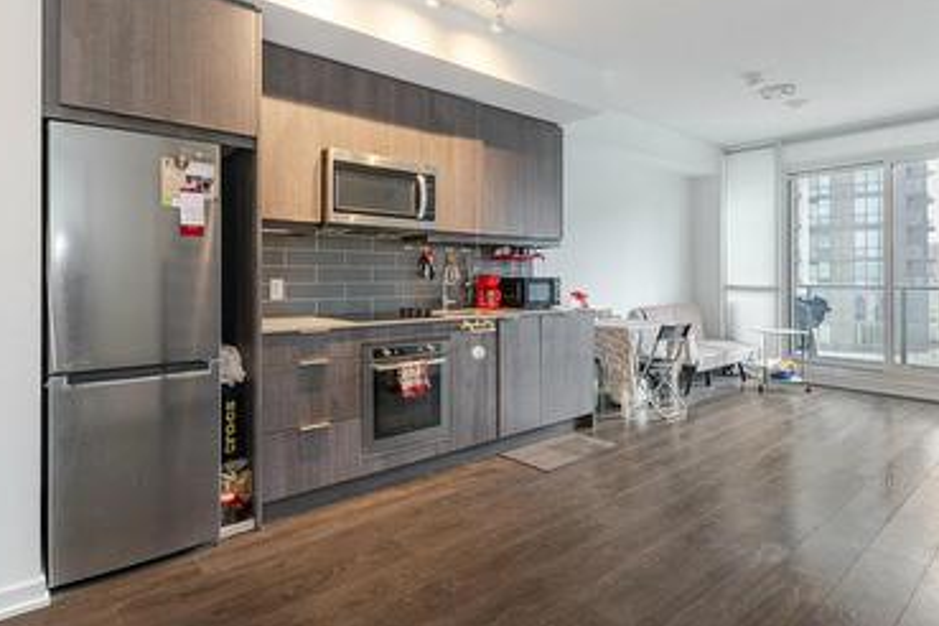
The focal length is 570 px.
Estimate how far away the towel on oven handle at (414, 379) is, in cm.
342.8
